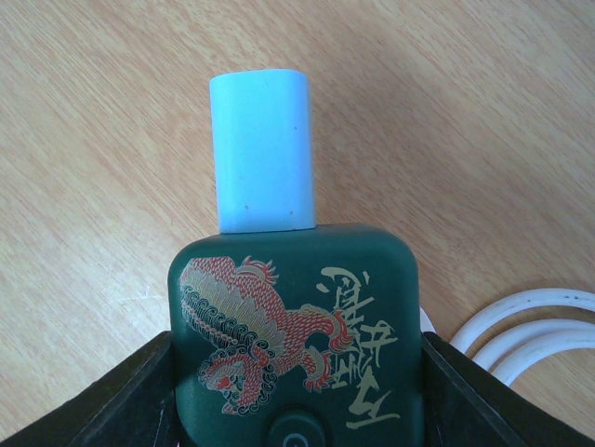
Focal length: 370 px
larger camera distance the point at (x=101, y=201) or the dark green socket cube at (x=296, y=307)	point at (x=101, y=201)
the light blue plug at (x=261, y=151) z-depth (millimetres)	92
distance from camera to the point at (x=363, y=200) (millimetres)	162
